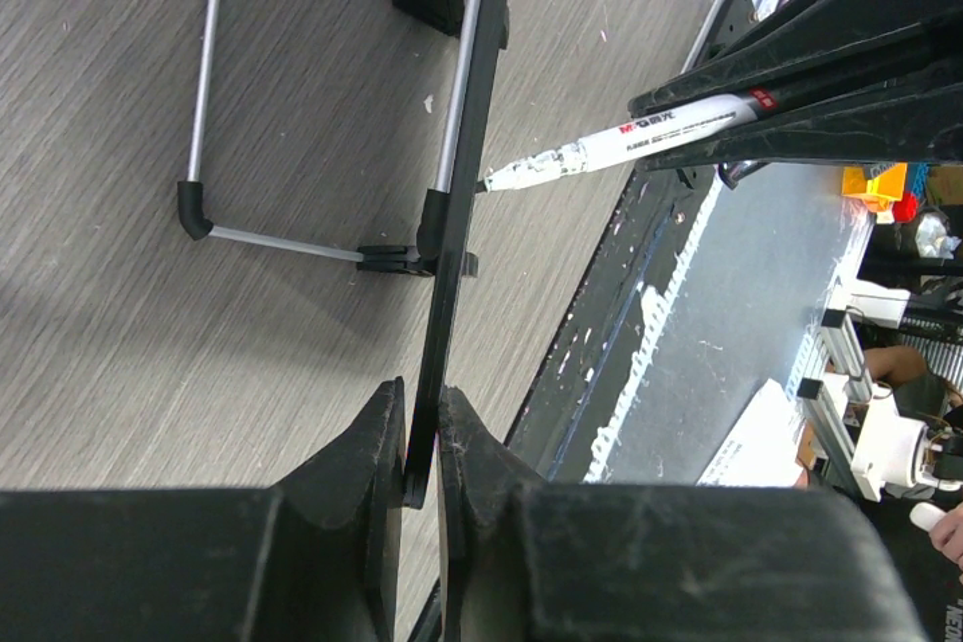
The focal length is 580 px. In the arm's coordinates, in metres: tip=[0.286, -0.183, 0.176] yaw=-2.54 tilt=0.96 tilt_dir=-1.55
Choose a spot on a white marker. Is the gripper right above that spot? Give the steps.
White marker: pixel (685, 124)
Where the gripper would land: (209, 331)
Offset right in the picture: about 0.069 m
Offset up in the picture: about 0.073 m
Picture right, in the arm's axes = (cos(yaw), sin(yaw)) = (cos(-2.54), sin(-2.54)) = (-0.824, -0.566)
Picture up, in the arm's axes = (-sin(yaw), cos(yaw)) = (0.566, -0.824)
Move = offset right * picture right + offset up * picture up = 0.069 * (-0.824, -0.566) + 0.073 * (0.566, -0.824) = (-0.016, -0.099) m
New position = tip + move = (0.286, -0.183) + (-0.016, -0.099) = (0.270, -0.282) m
Distance to move = sqrt((-0.016)^2 + (-0.099)^2) = 0.100 m
Lined up (within 0.02 m)? 0.100 >= 0.02, so no
